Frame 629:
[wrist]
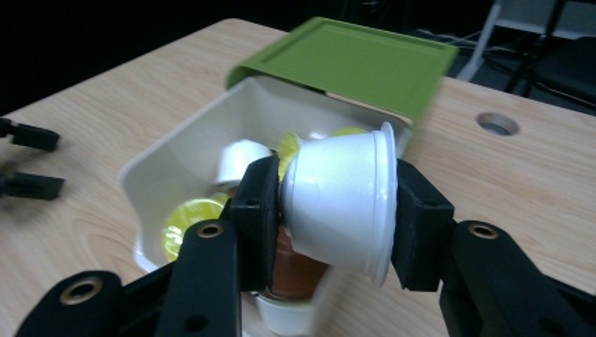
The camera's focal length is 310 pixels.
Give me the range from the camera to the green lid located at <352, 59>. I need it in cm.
24.3
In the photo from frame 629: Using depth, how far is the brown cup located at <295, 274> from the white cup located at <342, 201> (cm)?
9.7
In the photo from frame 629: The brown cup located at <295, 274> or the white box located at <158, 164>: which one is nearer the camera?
brown cup
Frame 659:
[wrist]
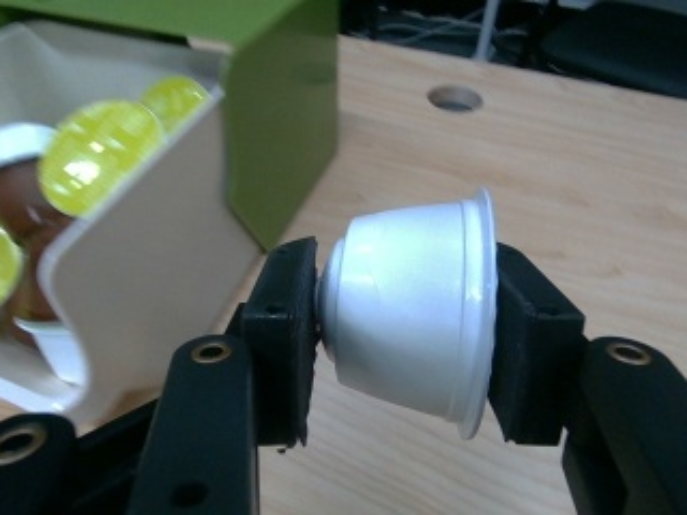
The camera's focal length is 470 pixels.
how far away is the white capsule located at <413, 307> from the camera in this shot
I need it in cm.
8.4
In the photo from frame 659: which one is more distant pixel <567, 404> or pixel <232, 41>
pixel <232, 41>
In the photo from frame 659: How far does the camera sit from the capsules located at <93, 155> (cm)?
18.6
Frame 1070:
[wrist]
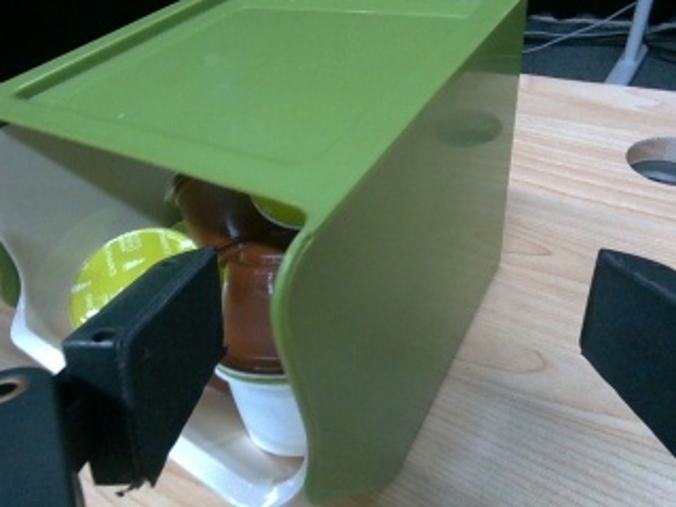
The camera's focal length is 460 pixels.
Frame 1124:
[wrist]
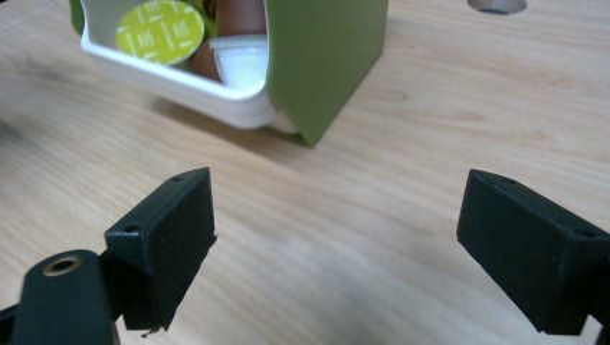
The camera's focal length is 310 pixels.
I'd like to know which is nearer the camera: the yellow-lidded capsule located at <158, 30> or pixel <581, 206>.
pixel <581, 206>
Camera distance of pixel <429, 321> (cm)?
12.9
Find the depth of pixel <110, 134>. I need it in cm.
22.0
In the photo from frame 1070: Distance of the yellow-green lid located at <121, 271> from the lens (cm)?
18.2
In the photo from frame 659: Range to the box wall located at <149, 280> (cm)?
18.2
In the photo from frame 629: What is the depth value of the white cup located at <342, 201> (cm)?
8.5
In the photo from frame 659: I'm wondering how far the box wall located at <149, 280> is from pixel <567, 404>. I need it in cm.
15.6
